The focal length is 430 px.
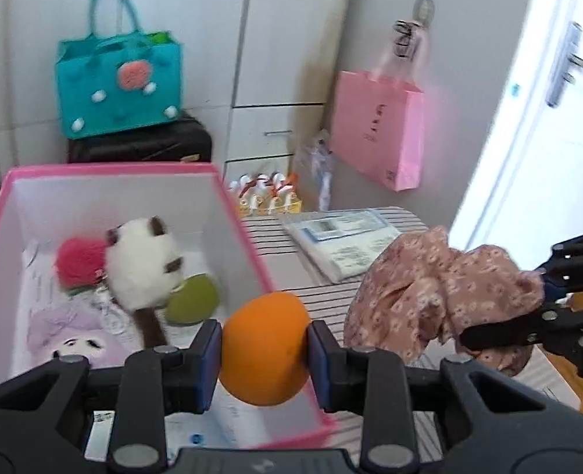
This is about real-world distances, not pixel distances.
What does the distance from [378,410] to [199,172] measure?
360 millimetres

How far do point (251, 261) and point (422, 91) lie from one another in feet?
2.953

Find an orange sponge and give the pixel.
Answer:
[265, 348]

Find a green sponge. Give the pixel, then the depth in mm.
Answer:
(195, 299), 372 mm

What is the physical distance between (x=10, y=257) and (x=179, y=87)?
746mm

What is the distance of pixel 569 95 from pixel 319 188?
0.845 m

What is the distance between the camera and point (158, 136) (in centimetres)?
98.7

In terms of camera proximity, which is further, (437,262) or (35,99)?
(35,99)

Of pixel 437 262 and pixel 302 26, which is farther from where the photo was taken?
pixel 302 26

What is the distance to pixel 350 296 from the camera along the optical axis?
467mm

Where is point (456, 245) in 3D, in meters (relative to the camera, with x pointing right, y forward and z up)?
(0.431, 1.077, -0.022)

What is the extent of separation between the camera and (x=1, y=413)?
0.060 meters

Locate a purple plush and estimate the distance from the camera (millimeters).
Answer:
[72, 342], 290 millimeters

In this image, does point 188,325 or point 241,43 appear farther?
point 241,43

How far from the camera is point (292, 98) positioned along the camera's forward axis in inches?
53.63

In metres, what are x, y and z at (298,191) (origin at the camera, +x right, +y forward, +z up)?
(0.025, 1.507, 0.160)

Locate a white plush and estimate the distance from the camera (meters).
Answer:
(142, 267), 0.355 meters

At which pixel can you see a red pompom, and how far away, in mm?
(81, 261), 367 mm

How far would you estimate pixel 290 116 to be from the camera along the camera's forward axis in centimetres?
140.1

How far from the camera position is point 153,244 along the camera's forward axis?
0.363m

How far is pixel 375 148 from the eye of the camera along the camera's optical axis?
1.133 m

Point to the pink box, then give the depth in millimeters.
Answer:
(119, 174), 381 millimeters

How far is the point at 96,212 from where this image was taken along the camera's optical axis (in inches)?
15.51
